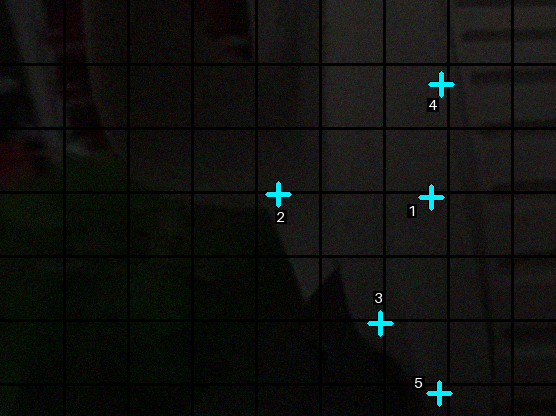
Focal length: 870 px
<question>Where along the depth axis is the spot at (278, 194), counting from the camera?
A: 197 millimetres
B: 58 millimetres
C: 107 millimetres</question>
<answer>A</answer>
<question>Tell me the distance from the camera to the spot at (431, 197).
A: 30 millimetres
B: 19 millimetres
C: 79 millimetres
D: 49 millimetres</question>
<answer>C</answer>
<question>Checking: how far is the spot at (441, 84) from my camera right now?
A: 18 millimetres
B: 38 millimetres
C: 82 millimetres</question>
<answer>C</answer>
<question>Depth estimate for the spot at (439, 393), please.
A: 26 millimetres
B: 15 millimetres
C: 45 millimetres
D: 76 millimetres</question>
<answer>D</answer>
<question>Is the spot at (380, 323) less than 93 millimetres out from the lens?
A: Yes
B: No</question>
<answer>A</answer>
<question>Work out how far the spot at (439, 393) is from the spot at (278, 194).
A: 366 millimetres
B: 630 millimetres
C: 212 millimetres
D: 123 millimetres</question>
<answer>D</answer>
